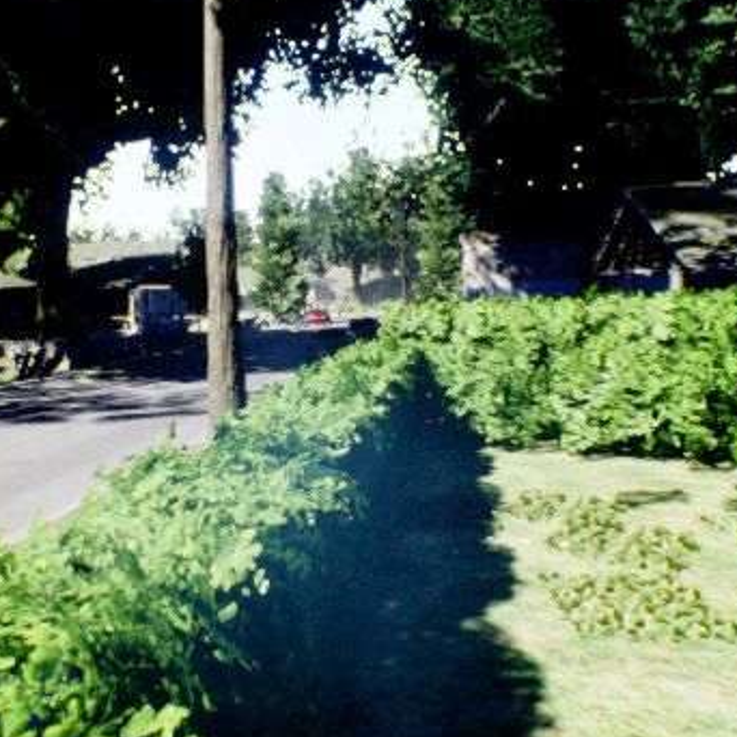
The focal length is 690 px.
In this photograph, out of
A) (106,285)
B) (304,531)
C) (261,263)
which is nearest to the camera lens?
(304,531)

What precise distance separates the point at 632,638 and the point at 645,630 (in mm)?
207

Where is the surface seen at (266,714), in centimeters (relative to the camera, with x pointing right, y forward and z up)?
(-49, 316, -162)

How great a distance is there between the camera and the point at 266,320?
67088 millimetres

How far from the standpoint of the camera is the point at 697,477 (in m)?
12.1

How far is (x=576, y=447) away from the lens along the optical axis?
13.1 m

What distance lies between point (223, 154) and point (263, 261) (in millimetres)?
58723

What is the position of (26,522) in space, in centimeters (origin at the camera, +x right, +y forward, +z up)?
(-526, 997, -237)

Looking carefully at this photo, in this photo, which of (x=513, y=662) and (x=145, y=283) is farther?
(x=145, y=283)

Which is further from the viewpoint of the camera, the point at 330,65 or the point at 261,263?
the point at 261,263

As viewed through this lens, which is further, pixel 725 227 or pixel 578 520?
pixel 725 227

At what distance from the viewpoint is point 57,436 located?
16363 millimetres

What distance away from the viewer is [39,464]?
13563mm

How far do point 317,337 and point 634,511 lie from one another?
22191 millimetres

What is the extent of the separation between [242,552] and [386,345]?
9532 mm

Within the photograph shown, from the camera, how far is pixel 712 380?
41.4ft

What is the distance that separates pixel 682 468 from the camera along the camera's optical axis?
12.7 metres

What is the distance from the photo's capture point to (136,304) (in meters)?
74.0

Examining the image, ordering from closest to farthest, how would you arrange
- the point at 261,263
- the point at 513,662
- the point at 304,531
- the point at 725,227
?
the point at 304,531 → the point at 513,662 → the point at 725,227 → the point at 261,263

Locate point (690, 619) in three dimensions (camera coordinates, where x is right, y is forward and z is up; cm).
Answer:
(303, 699, -242)

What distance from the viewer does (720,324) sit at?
40.6 feet

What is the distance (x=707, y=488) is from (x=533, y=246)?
168 feet

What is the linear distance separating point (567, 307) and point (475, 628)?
7891mm
